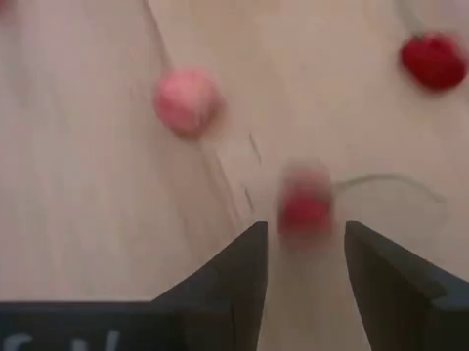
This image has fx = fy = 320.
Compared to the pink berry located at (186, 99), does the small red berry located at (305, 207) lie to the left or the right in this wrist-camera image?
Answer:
Right.
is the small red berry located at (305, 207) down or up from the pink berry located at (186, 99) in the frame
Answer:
Down.
